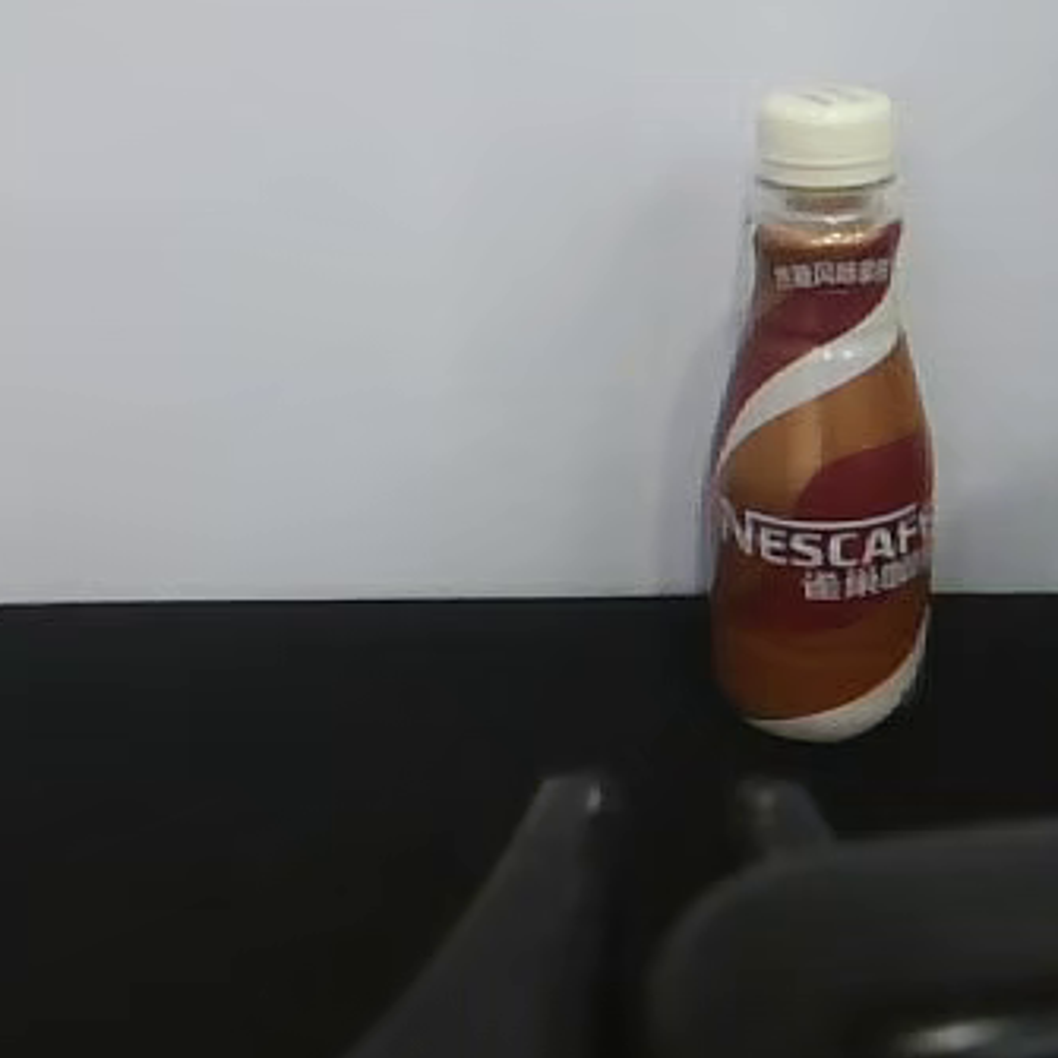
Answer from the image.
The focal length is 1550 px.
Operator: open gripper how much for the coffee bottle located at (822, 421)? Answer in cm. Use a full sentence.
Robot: From the image, the width of the coffee bottle located at (822, 421) is estimated at 4.9 centimeters.
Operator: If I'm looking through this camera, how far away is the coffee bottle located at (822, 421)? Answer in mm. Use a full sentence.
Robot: In this image, the depth of the coffee bottle located at (822, 421) is roughly 369 millimeters.
